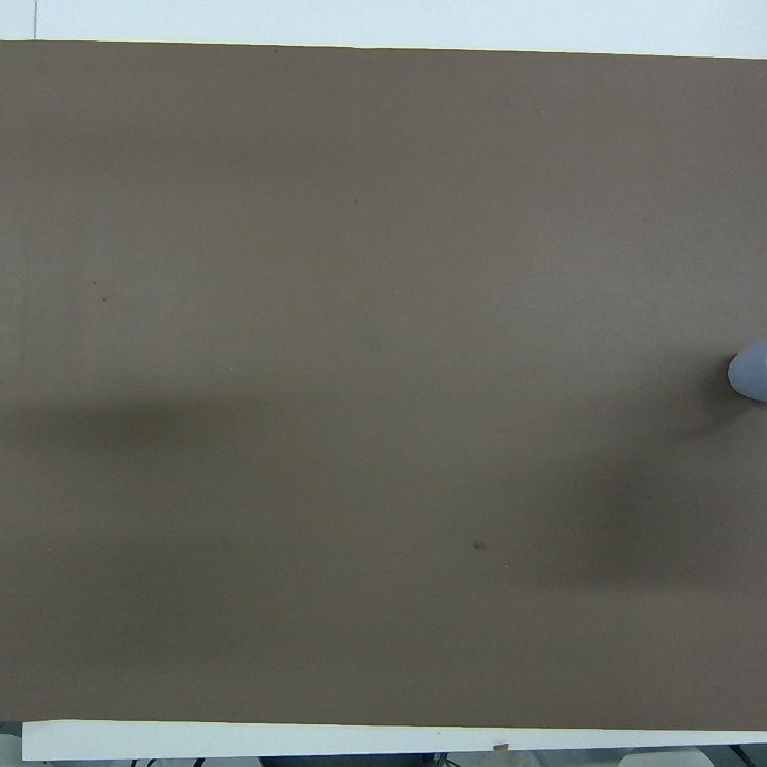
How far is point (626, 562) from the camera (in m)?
0.837
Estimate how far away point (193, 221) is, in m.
0.872
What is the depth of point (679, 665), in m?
0.822
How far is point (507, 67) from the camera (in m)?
0.883
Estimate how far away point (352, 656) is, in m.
0.824
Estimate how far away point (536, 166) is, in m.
0.878
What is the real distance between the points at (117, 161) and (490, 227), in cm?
45.8
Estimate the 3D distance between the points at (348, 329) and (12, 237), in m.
0.411
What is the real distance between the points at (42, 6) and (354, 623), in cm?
83.1
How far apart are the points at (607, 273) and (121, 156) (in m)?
0.603
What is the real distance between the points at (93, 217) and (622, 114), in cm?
65.3
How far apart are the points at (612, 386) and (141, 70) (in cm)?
68.0
